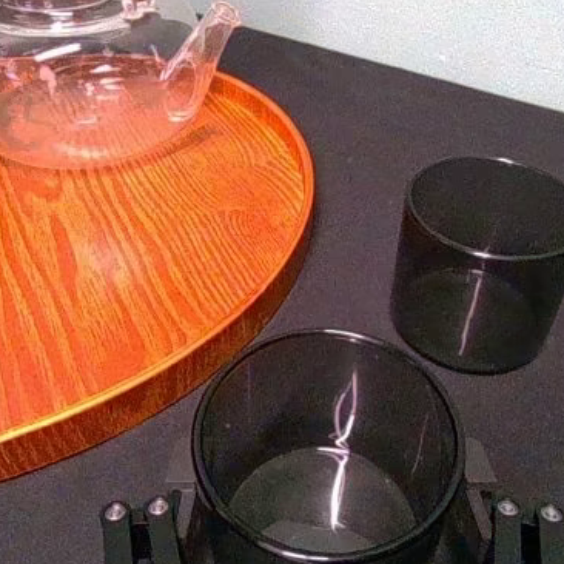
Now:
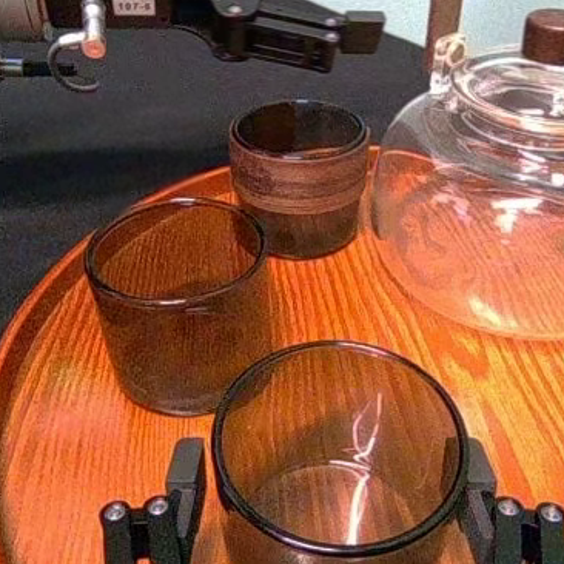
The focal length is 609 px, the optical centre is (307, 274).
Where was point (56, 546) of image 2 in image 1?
out of view
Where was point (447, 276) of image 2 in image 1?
[9, 126]
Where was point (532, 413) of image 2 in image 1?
[89, 212]
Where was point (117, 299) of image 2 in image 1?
out of view
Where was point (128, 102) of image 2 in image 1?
out of view
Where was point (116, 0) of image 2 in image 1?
out of view
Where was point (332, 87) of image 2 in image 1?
out of view
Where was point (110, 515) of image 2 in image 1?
on the gripper
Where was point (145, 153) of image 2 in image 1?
out of view
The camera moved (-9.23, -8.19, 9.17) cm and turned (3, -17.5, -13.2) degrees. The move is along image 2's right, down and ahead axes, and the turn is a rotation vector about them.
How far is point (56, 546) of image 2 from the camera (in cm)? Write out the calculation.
Match in image 1: out of view, so can't triangulate
Depth by eye ≈ 19.0 cm
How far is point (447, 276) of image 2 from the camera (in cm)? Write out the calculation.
Match in image 1: (9, 126)
Lens distortion: small
Without the rotation = (9, 126) rotated by (-3, 17.5, 13.2) degrees = (249, 133)
Shift in x = 249 - 447 = -198 px
Pixels from centre = 249 - 307 = -58 px
Depth = (focal length · move right - pixels from centre · move ahead) / shift = (609 · (-9.23) - (-58) · 9.17) / (-198) = (-5621.07 - (-531.86)) / (-198) = -5089.21 / (-198) = 25.7 cm
